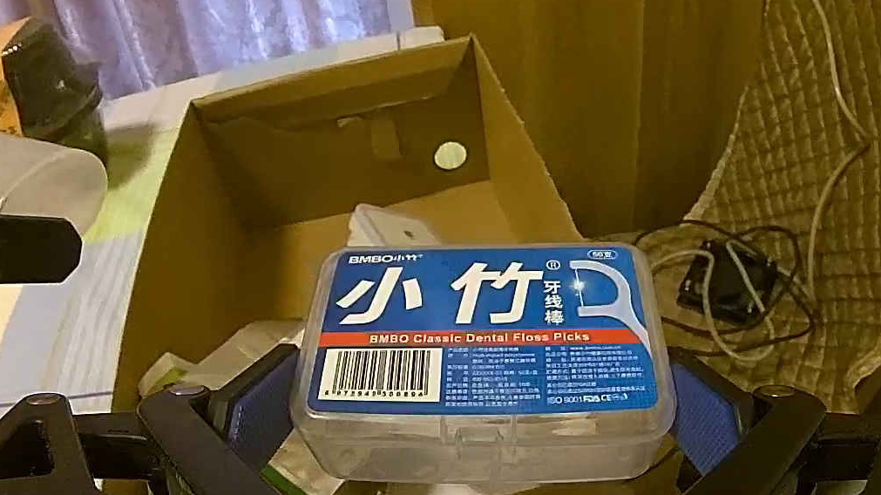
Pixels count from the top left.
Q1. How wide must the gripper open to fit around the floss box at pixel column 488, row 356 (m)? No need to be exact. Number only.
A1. 0.07

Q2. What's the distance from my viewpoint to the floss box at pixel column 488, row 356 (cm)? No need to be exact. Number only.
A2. 12

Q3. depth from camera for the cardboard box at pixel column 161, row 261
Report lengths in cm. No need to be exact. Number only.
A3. 32

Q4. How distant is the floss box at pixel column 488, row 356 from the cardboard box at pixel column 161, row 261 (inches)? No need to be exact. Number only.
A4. 10

